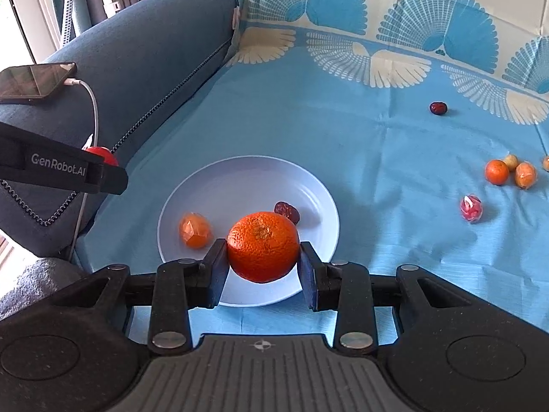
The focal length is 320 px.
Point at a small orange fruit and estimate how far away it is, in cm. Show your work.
Position in the image: (262, 244)
Edges: (255, 212), (270, 281)
Span in the image = √((270 − 255)² + (281 − 212)²) = 71 px
Physical span ≈ 3.1 cm
Depth = focal length × physical span / span in the image = 320 × 3.1 / 71 = 14.0 cm
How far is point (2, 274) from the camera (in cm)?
76.8
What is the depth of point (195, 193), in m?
0.380
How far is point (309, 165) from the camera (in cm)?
42.6
